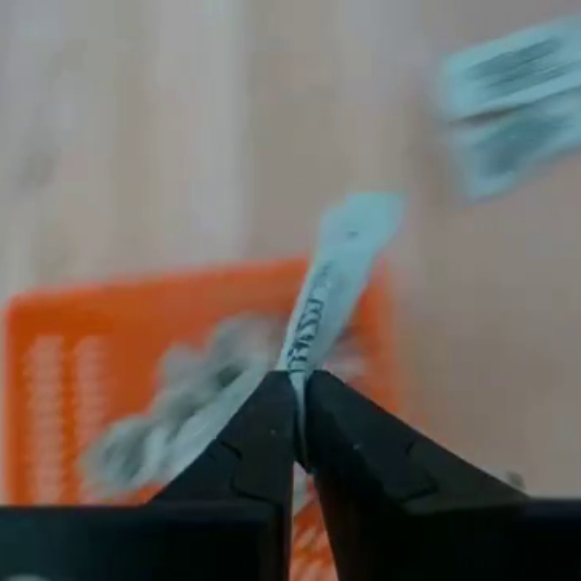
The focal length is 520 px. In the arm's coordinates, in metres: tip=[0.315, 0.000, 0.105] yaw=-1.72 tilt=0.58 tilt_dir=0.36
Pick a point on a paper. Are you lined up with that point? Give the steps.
Paper: at (555, 57)
Spot straight below the gripper: (356, 380)
Error right in the picture ~ 0.082 m
Error up in the picture ~ 0.125 m
Picture right, in the arm's axes = (cos(yaw), sin(yaw)) = (cos(-1.72), sin(-1.72)) = (-0.149, -0.989)
Picture up, in the arm's axes = (-sin(yaw), cos(yaw)) = (0.989, -0.149)
Move = error right * picture right + error up * picture up = 0.082 * (-0.149, -0.989) + 0.125 * (0.989, -0.149) = (0.111, -0.100) m
Goal = tip + move = (0.315, 0.000) + (0.111, -0.100) = (0.426, -0.100) m
Length of the move = sqrt(0.111**2 + (-0.100)**2) = 0.149 m
Lined up (within 0.02 m)? 0.149 >= 0.02, so no
